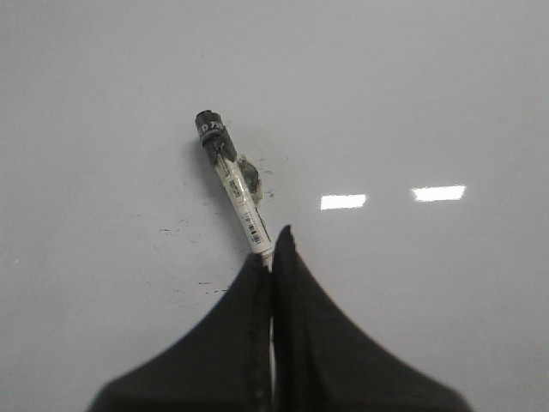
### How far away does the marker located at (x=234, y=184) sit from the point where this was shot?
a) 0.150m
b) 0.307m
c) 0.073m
b) 0.307m

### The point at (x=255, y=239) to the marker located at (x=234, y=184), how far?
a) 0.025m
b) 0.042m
b) 0.042m

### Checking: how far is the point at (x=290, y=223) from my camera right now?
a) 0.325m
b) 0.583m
a) 0.325m

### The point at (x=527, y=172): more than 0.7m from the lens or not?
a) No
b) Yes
a) No

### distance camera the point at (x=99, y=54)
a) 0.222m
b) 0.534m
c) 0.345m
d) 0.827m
c) 0.345m

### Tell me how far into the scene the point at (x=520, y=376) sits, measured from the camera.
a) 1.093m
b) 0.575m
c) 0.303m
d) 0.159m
c) 0.303m

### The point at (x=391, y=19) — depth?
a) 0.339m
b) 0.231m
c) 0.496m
a) 0.339m

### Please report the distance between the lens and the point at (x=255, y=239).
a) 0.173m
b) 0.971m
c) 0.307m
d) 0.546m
c) 0.307m

